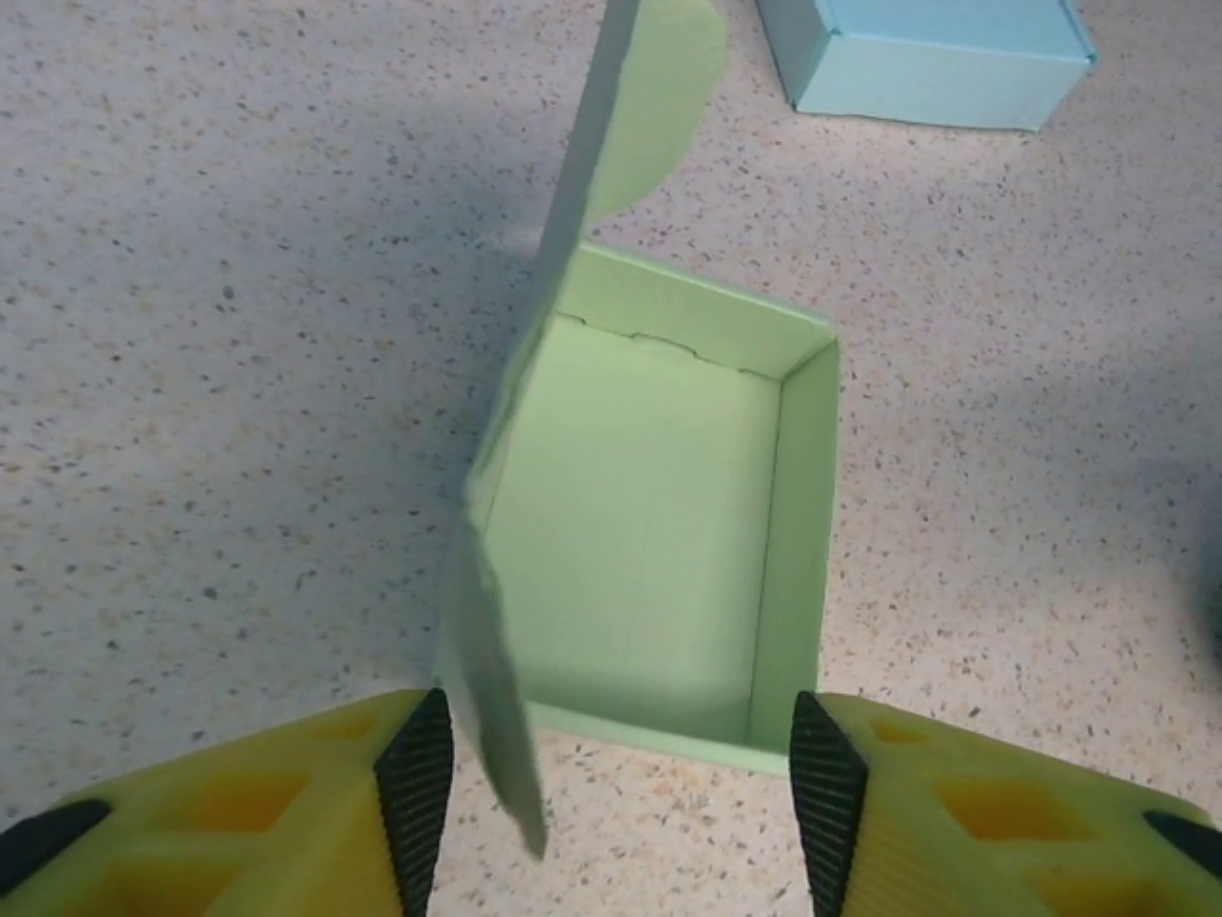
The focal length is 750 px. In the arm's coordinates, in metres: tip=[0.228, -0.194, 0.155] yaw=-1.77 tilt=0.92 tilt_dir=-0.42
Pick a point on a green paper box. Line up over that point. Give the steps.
Green paper box: at (650, 554)
Where the gripper would land: (493, 763)
Error right in the image ≈ 0.049 m
Error up in the image ≈ 0.067 m
Image right, in the arm's axes = (cos(yaw), sin(yaw)) = (cos(-1.77), sin(-1.77)) = (-0.198, -0.980)
Image up, in the arm's axes = (-sin(yaw), cos(yaw)) = (0.980, -0.198)
Move = error right × image right + error up × image up = 0.049 × (-0.198, -0.980) + 0.067 × (0.980, -0.198) = (0.056, -0.061) m
Goal = tip + move = (0.228, -0.194) + (0.056, -0.061) = (0.284, -0.255) m
Length of the move = √(0.056² + (-0.061)²) = 0.083 m
Lined up already (within 0.02 m)? 0.083 ≥ 0.02, so no
